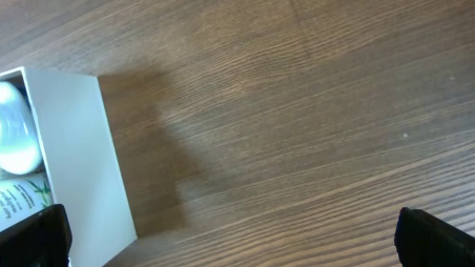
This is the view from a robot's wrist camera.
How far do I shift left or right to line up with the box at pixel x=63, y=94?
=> Approximately 6.6 inches to the left.
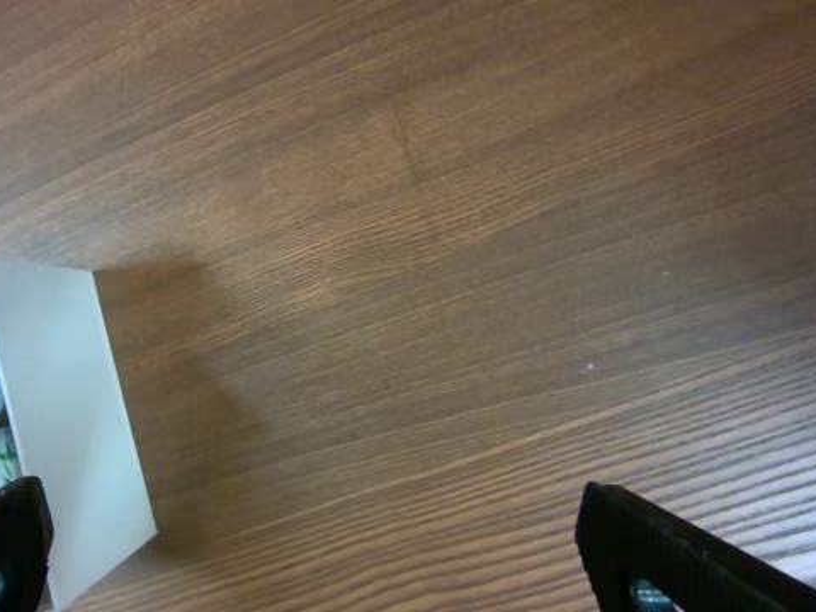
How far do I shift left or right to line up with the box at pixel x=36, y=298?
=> Approximately 6.6 inches to the left.
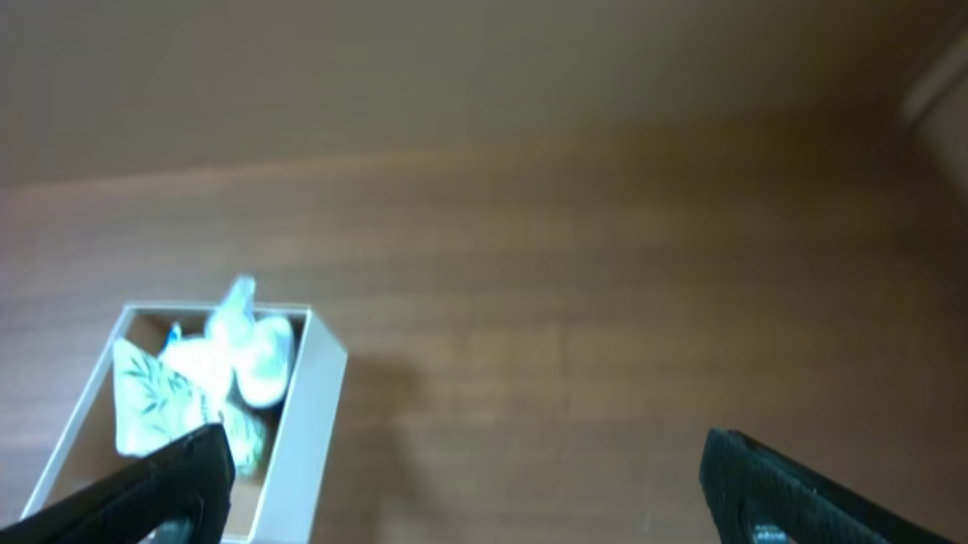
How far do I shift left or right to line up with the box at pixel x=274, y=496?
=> Approximately 6.2 inches to the left.
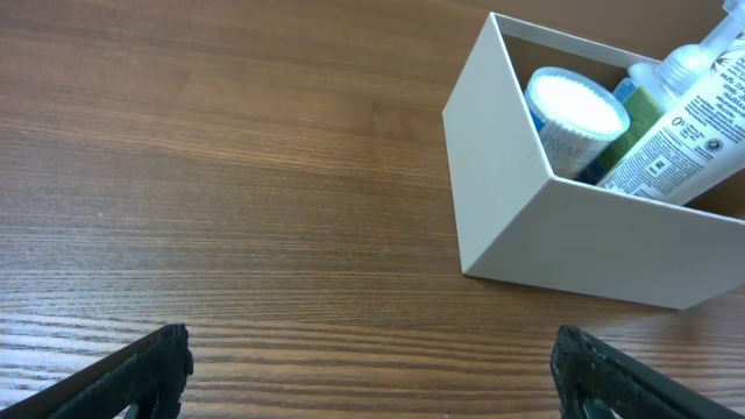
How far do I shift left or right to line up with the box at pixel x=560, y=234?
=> Approximately 4.3 inches to the right.
